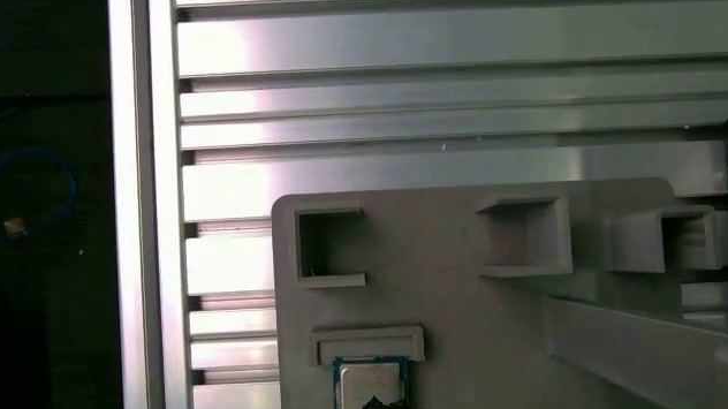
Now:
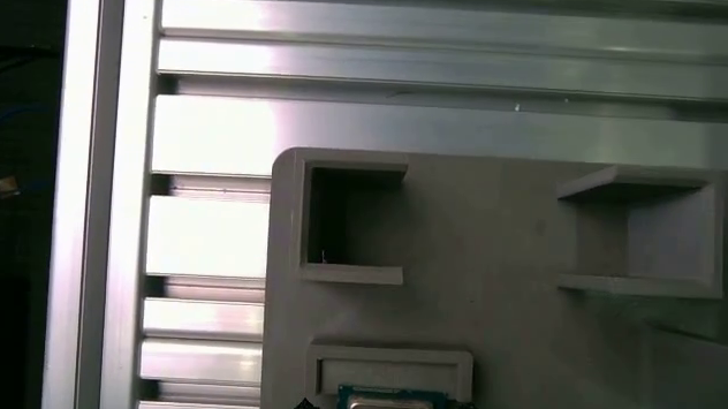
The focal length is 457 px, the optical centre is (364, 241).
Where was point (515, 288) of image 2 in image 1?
[450, 279]
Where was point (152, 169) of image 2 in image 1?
[185, 220]
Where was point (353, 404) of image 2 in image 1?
[343, 370]
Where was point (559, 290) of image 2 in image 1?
[481, 277]
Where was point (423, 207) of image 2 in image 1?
[380, 228]
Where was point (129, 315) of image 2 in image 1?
[180, 326]
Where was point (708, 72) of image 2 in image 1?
[575, 109]
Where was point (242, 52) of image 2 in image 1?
[240, 129]
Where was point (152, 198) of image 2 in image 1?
[187, 241]
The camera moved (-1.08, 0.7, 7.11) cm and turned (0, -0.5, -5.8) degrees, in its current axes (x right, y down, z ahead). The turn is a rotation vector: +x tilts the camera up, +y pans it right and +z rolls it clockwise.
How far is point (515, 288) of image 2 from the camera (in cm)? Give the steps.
Match in image 1: (450, 279)
Lens distortion: small
Without the rotation = (450, 279) rotated by (0, 0.5, 5.8) degrees = (450, 288)
Shift in x = 450 - 515 = -65 px
Pixels from centre = 450 - 364 = 86 px
Depth = (focal length * move right - pixels from centre * move ahead) / shift = (457 * (-1.08) - 86 * 7.11) / (-65) = (-493.56 - 611.46) / (-65) = -1105.02 / (-65) = 17.0 cm
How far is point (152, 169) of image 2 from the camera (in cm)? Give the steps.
Match in image 1: (185, 220)
Lens distortion: small
Without the rotation = (185, 220) rotated by (0, 0.5, 5.8) degrees = (193, 202)
Shift in x = 193 - 152 = 41 px
Pixels from centre = 193 - 364 = -171 px
Depth = (focal length * move right - pixels from centre * move ahead) / shift = (457 * (-1.08) - (-171) * 7.11) / 41 = (-493.56 - (-1215.81)) / 41 = 722.25 / 41 = 17.6 cm
